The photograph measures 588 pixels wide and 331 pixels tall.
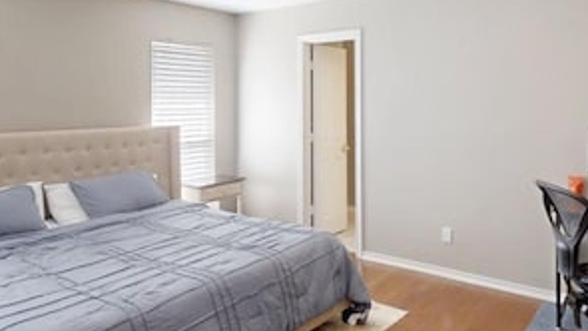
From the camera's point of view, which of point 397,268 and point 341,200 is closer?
point 397,268

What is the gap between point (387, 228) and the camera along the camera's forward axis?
450 centimetres

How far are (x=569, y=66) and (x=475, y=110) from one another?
29.7 inches

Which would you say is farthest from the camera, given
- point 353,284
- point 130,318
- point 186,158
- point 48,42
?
point 186,158

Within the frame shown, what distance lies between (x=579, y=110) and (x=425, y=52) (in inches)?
49.6

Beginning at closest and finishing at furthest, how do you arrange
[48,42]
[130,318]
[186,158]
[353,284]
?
[130,318] < [353,284] < [48,42] < [186,158]

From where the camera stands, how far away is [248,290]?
8.70 ft

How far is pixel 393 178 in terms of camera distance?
4.40m

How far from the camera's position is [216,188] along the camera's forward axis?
4.91m

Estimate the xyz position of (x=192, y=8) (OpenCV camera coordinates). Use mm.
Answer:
(-1016, -1598, 4952)

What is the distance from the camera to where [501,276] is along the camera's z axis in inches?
152

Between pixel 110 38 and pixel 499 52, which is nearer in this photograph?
pixel 499 52

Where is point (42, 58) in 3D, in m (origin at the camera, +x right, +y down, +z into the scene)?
(-1.94, -0.85, 3.95)

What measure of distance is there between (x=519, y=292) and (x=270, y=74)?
3.05 m

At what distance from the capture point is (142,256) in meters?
2.93

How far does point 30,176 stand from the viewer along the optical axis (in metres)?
3.86

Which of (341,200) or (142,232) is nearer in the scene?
(142,232)

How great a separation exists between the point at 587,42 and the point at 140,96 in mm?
3699

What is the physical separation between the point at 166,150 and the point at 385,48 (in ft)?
7.25

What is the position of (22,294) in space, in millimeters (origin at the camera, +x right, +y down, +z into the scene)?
(-1177, 541, 2391)

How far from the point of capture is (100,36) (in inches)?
168

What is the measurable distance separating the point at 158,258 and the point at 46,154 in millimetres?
1656

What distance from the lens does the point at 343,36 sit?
4524mm
